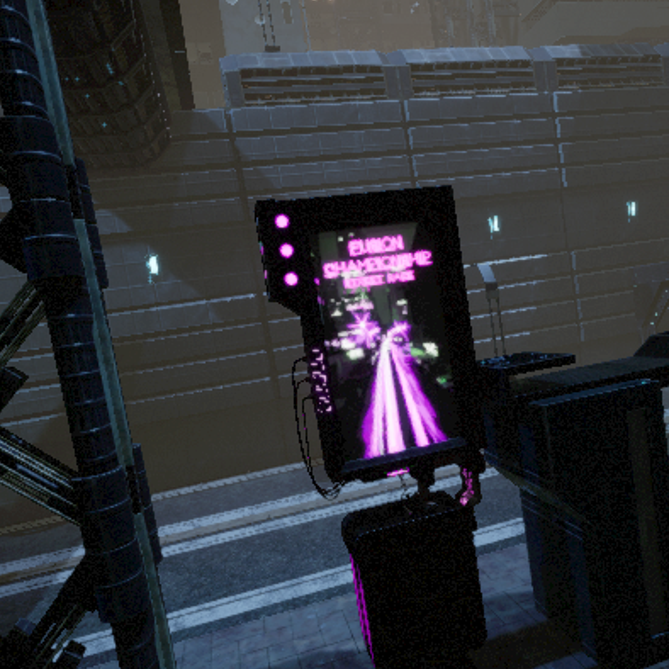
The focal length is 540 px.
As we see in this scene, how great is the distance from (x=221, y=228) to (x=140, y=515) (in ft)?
45.7

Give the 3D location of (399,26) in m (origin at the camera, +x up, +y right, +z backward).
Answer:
(32.53, 7.19, -59.15)

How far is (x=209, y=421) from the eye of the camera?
18.4m

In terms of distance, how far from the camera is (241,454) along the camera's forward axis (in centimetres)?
1853

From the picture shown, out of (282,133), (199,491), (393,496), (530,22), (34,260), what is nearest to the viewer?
(34,260)

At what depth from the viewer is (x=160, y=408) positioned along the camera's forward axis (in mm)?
17875

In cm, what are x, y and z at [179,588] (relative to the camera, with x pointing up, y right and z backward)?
(-498, -300, -1063)

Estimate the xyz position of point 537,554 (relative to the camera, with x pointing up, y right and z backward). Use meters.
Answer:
(-3.15, 2.91, -7.39)

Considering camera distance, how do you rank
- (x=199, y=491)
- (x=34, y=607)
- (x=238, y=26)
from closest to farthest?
(x=34, y=607) → (x=199, y=491) → (x=238, y=26)

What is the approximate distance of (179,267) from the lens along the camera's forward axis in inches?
717

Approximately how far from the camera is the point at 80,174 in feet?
19.0

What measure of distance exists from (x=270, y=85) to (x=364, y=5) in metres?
48.3

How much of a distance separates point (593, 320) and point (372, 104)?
1170 cm

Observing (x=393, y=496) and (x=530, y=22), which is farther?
(x=530, y=22)

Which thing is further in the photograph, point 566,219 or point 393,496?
point 566,219

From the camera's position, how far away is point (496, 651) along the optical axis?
22.7ft

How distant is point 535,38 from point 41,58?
38.5 meters

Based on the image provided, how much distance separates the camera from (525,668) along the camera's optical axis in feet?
21.3

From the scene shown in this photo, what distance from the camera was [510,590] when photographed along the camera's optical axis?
8.32 meters

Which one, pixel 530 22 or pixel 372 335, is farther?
pixel 530 22

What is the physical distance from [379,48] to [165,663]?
63.0 meters

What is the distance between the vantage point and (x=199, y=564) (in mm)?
11604

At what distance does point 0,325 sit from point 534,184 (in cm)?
1906
